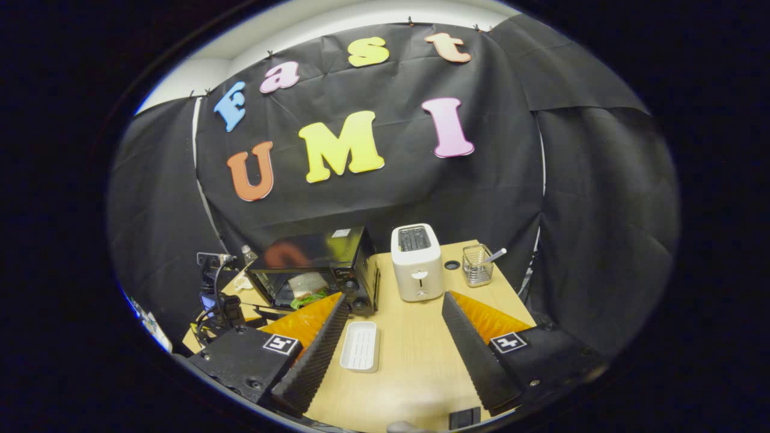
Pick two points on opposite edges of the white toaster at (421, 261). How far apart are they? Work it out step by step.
Physical size ~ 11.0 cm
Opposite edges: (393, 266), (441, 258)
Size in pixels = sqrt((441 - 393)**2 + (266 - 258)**2) = 49 px
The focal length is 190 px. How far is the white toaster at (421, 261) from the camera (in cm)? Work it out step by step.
Depth = focal length * physical size / size in pixels = 190 * 11.0 / 49 = 42.7 cm
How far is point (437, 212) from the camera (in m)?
0.78
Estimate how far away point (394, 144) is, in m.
0.71
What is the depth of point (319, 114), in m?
0.69
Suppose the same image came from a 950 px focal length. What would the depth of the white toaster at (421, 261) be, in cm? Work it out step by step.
Depth = focal length * physical size / size in pixels = 950 * 11.0 / 49 = 213.3 cm
